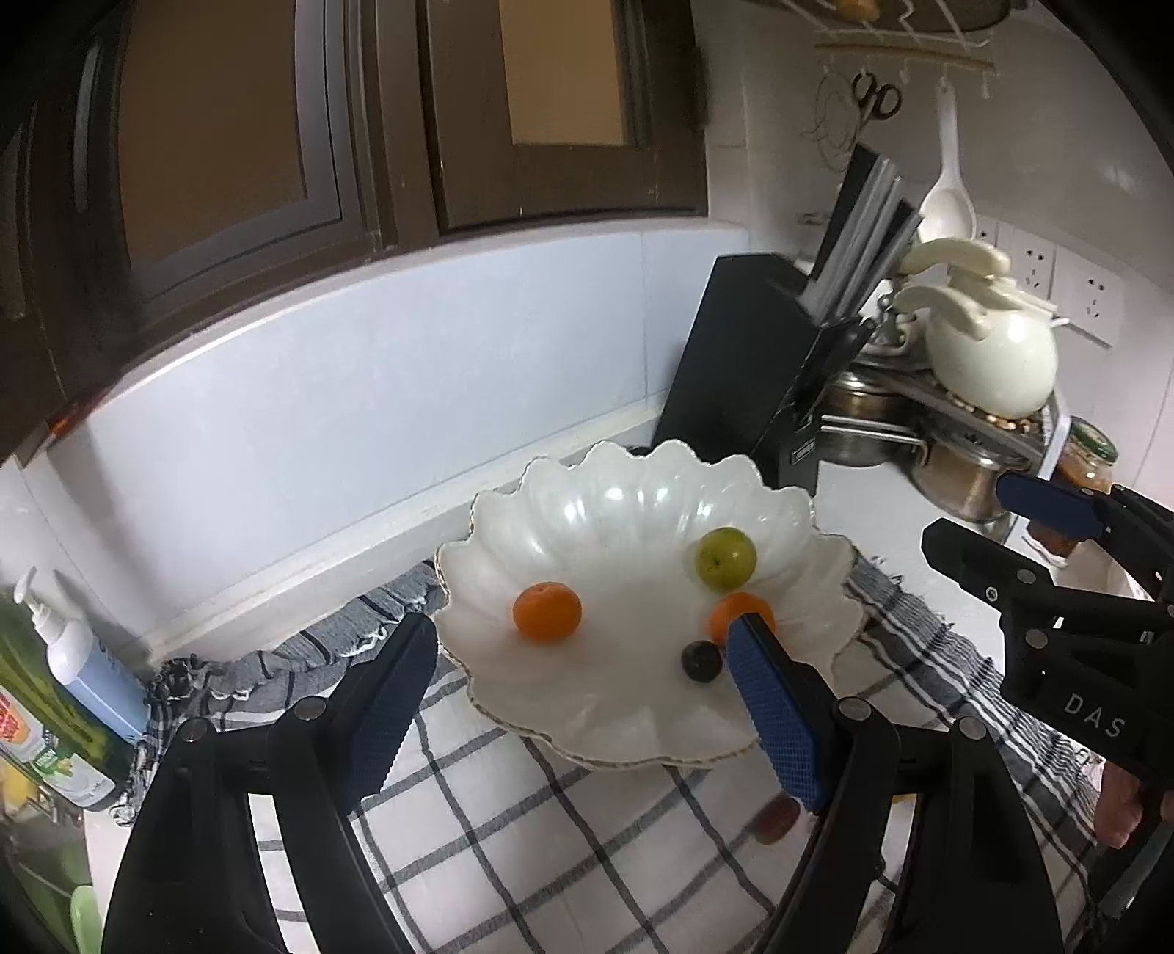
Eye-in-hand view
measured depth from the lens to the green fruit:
31.2 cm
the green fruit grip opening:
4.7 cm
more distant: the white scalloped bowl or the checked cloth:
The white scalloped bowl
